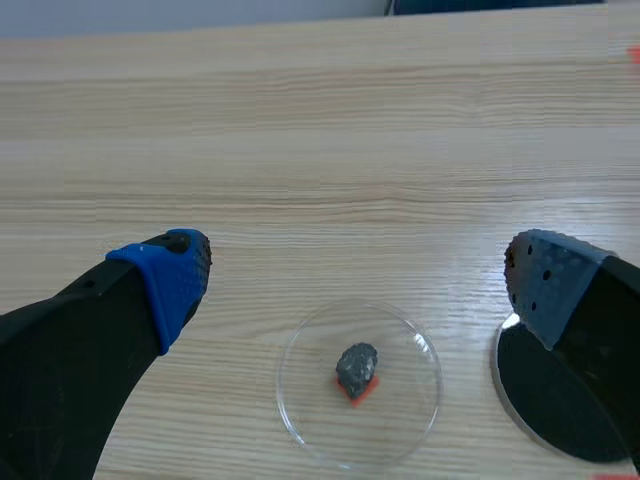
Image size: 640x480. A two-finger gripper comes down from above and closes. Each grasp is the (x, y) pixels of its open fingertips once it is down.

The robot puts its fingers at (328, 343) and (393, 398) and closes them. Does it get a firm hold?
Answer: Yes

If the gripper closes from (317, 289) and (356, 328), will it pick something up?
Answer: No

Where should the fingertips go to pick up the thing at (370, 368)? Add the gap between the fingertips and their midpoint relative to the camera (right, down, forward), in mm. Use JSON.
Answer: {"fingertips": [[331, 346], [387, 398]], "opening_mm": 43, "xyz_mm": [20, 71, 224]}

